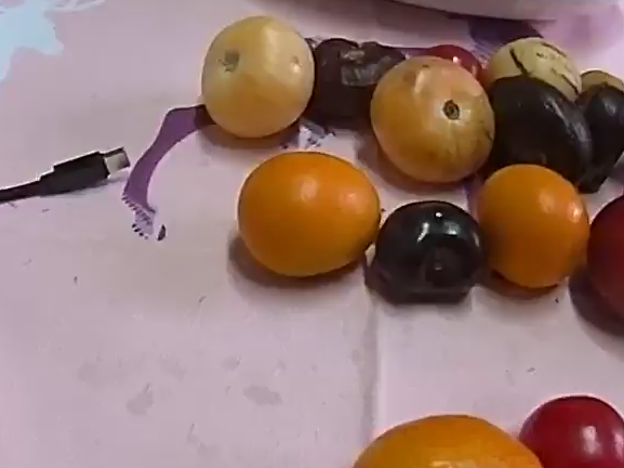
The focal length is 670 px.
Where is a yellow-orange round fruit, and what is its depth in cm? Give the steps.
Position in the image: (306, 207)
Opposite edges: (238, 214), (380, 214)
Size in the image = 380 - 238 = 142 px
True size ≈ 4.0 cm
Distance = focal length * true size / size in the image = 670 * 4.0 / 142 = 18.9 cm
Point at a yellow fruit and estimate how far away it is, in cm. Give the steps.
Position in the image: (257, 70)
Opposite edges: (201, 77), (313, 77)
Size in the image = 313 - 201 = 112 px
True size ≈ 3.8 cm
Distance = focal length * true size / size in the image = 670 * 3.8 / 112 = 22.7 cm
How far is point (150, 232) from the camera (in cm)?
20.2
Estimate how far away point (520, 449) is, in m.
0.13
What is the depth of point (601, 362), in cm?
18.6
